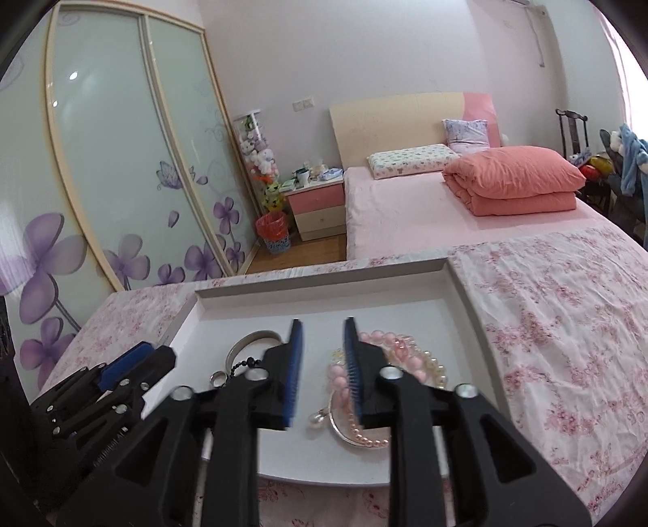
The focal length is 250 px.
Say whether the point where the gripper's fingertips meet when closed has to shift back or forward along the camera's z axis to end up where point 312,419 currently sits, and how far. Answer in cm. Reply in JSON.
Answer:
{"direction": "forward", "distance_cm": 3.8}

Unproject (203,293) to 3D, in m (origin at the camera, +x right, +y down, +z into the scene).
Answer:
(-0.165, 0.041, 0.312)

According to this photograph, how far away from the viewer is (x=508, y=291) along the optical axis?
0.214 metres

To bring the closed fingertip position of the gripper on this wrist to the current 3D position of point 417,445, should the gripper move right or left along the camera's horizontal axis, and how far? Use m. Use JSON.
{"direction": "right", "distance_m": 0.022}

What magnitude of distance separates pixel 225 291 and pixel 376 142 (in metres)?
1.916

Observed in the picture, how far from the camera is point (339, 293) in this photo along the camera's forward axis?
0.276 metres

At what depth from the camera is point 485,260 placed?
26.9cm

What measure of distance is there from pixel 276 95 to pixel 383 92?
894 millimetres

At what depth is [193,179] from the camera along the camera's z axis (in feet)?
4.579

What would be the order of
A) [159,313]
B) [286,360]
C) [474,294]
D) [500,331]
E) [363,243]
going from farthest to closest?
[363,243], [159,313], [474,294], [500,331], [286,360]

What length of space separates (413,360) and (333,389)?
6.9cm

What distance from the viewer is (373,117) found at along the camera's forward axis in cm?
173.3

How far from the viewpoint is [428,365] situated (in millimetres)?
172

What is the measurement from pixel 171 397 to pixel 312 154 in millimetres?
2182

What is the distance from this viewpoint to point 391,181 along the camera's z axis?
58.86 inches

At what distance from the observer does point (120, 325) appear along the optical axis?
34.9 centimetres

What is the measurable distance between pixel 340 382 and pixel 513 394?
143 millimetres

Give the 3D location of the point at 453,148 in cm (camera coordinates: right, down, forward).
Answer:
(100.1, -88.6, 159.9)

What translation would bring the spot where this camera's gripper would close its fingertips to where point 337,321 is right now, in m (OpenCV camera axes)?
(0.013, 0.023, 0.122)

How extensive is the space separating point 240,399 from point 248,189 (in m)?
2.293

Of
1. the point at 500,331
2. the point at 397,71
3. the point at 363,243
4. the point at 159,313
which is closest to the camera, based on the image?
the point at 500,331

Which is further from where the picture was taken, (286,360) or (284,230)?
(284,230)

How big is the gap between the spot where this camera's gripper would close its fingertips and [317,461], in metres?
0.104

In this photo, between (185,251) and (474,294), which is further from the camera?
(185,251)

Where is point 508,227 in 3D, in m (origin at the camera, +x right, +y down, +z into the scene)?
(0.758, -0.149, 0.818)

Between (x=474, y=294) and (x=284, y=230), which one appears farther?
(x=284, y=230)

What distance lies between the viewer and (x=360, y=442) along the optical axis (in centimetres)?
14.0
